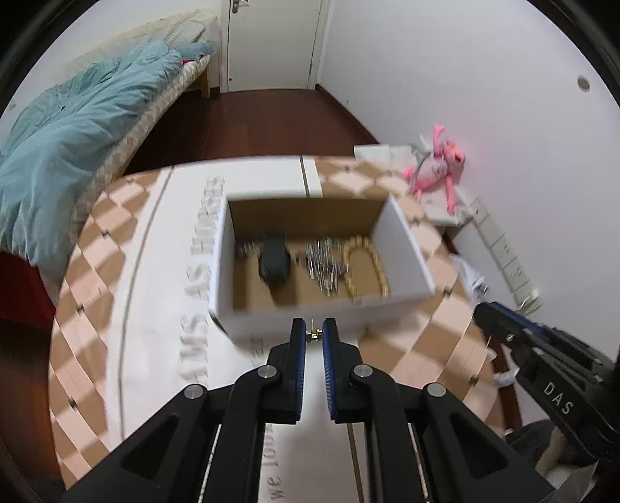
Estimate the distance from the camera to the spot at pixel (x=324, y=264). 26.5cm
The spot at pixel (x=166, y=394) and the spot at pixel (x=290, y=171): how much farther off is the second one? 19.2cm
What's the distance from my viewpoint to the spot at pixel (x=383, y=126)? 113.4cm
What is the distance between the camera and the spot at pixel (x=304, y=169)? 36.6cm
